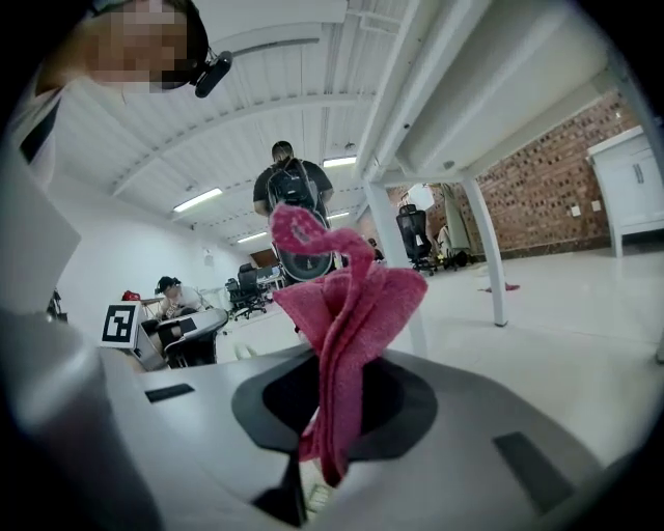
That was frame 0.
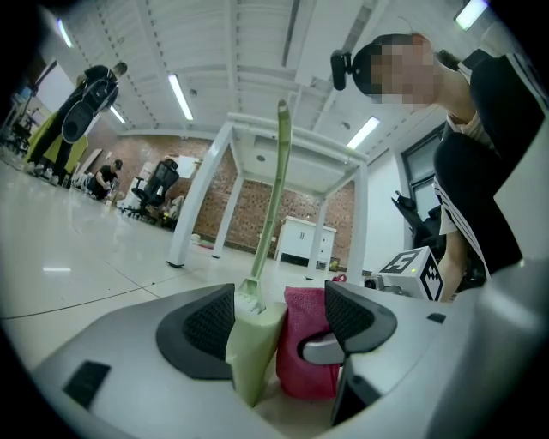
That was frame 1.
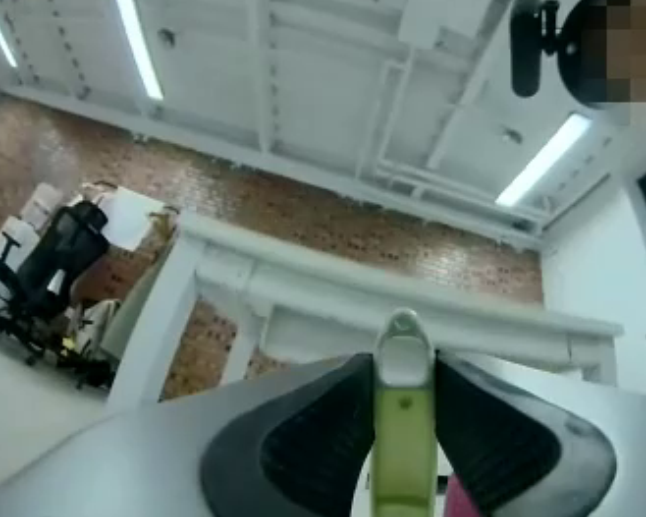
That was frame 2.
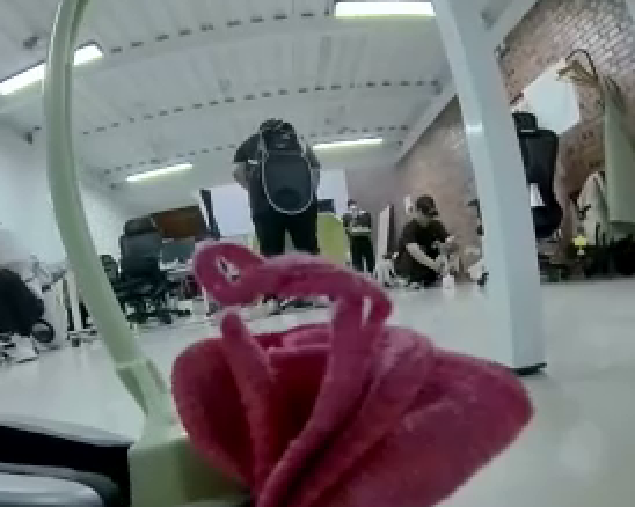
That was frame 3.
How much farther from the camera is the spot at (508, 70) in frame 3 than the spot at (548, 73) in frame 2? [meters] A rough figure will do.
1.7 metres

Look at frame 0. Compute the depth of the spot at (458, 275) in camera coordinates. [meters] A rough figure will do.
Roughly 1.7 metres

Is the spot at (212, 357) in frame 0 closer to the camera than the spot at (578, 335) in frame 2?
Yes

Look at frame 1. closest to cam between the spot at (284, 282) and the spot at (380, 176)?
The spot at (284, 282)

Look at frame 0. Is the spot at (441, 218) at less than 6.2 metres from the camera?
Yes

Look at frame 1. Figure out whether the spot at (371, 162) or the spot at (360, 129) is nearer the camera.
The spot at (360, 129)

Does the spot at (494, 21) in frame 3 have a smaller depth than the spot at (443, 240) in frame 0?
No

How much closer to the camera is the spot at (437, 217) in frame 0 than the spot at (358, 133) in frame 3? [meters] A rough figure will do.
3.6 metres

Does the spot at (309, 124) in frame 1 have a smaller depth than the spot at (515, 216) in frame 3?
No

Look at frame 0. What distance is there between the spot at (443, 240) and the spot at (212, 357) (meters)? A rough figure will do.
Roughly 2.5 metres

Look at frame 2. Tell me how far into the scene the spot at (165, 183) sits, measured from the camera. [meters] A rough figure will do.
Roughly 3.1 metres

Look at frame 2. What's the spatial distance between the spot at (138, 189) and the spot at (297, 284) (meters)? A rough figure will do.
Roughly 3.3 metres

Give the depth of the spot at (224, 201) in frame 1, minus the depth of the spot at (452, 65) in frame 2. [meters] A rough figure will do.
0.8 metres

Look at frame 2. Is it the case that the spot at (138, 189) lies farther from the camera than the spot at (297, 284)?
Yes

